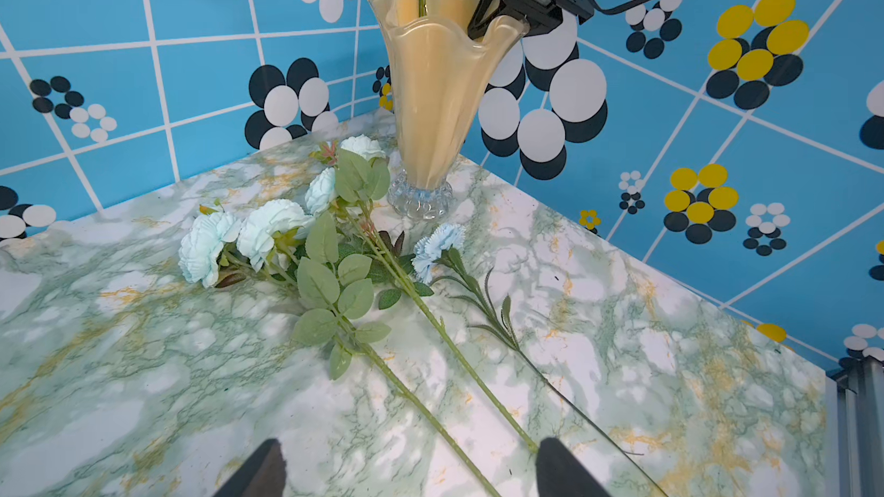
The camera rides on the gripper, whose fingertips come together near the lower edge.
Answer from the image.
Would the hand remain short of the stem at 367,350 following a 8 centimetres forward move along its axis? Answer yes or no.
Yes
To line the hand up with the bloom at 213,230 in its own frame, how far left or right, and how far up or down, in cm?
Shift 18.7 centimetres to the left and 5.1 centimetres down.
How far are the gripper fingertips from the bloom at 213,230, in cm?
32.6 centimetres, roughly.
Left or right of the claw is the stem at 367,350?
I'm going with left.
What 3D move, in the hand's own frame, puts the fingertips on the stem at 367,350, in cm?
The TCP reaches the stem at 367,350 after a tool-frame translation of 3.3 centimetres to the left, 13.3 centimetres down and 19.3 centimetres forward.
